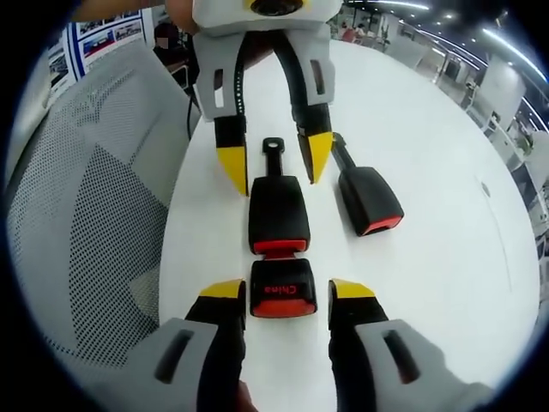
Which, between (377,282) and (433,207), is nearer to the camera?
(377,282)

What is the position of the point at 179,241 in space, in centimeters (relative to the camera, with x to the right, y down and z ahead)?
(-10.5, 3.7, 16.8)

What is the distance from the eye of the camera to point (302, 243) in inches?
5.68

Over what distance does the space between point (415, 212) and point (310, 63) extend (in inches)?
8.53

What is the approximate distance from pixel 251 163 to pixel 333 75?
14.8cm

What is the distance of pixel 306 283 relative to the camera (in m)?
0.126

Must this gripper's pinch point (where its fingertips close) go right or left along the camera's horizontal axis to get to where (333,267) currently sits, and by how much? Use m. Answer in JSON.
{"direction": "right", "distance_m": 0.046}

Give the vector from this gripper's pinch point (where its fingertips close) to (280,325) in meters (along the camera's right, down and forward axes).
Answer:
(-0.003, 0.041, 0.006)

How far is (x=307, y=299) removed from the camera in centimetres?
11.9

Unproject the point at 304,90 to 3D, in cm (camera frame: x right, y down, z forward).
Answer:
(1.8, -8.2, 11.1)

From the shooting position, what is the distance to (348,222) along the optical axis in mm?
185

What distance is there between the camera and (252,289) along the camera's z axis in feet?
0.407

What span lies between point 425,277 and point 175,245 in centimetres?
28.1

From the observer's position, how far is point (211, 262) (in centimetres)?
16.0

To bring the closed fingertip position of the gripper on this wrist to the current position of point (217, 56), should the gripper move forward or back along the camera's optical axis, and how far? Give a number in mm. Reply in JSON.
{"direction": "back", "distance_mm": 42}

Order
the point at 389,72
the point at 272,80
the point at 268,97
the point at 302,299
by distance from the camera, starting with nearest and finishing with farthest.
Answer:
1. the point at 302,299
2. the point at 268,97
3. the point at 272,80
4. the point at 389,72

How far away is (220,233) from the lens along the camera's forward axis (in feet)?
0.575

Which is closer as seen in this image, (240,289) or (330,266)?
(240,289)

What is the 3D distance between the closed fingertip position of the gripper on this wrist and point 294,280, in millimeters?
10

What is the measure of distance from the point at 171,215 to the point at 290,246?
0.465 ft

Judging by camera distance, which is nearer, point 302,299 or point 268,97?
point 302,299

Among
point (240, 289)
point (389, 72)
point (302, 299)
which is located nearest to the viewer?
point (240, 289)

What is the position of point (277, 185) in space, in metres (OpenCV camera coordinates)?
(-0.002, -0.019, 0.169)

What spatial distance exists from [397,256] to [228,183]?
0.693ft

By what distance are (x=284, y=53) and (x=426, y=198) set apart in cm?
26.4

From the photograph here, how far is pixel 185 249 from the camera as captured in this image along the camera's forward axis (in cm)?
16.4

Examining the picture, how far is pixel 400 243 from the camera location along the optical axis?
0.565 feet
